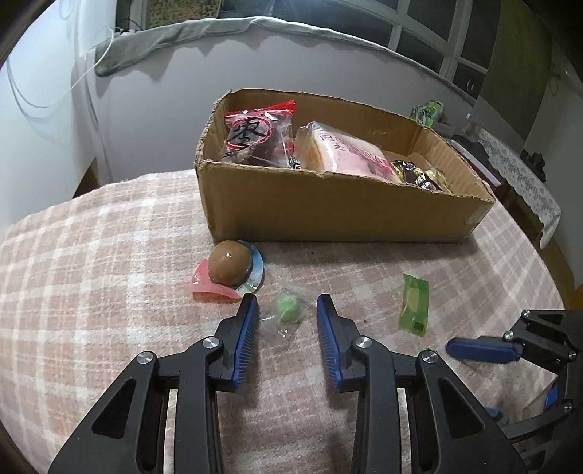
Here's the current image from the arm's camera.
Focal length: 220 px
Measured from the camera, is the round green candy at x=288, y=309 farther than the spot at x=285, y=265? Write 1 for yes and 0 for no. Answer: 0
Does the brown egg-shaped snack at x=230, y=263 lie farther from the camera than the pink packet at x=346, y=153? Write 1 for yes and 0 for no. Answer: 0
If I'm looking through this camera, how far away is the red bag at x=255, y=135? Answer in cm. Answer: 12.5 cm.
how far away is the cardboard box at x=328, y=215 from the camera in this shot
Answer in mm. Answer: 136 mm.
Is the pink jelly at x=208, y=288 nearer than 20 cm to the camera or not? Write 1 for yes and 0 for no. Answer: 1
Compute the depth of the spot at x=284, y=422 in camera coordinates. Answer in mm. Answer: 87 mm.
